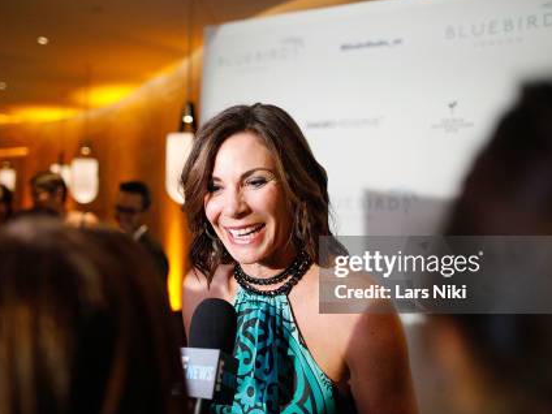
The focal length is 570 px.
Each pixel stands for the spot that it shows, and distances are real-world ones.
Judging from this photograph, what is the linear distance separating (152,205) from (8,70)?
88.0 inches

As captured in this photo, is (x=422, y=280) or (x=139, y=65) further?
(x=139, y=65)

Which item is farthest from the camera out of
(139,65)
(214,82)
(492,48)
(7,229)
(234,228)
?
(139,65)

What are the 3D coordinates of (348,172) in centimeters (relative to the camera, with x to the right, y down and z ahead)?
(33, -16, 263)

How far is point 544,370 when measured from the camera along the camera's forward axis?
7.75 ft

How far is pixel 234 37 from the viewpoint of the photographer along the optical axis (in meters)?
2.80

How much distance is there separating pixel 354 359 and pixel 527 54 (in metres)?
1.63

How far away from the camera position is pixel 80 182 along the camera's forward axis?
253 inches

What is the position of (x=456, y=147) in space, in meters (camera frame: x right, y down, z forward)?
(0.76, -0.25, 2.44)

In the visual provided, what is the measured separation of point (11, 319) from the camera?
463 mm

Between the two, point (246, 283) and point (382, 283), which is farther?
point (382, 283)

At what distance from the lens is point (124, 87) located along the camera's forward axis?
7053 mm

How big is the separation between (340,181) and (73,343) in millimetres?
2226

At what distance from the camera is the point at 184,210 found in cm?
146

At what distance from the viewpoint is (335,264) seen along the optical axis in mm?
1441

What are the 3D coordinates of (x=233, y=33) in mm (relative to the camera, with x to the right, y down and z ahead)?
(-212, -869, 2810)

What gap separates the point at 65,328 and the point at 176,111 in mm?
5982

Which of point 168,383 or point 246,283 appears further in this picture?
point 246,283

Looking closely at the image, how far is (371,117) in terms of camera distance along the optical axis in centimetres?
259

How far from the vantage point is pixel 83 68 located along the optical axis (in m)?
6.05

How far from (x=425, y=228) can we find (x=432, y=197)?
139 millimetres

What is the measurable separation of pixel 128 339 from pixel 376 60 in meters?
2.29

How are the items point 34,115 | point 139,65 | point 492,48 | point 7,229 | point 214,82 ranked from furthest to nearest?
point 34,115, point 139,65, point 214,82, point 492,48, point 7,229
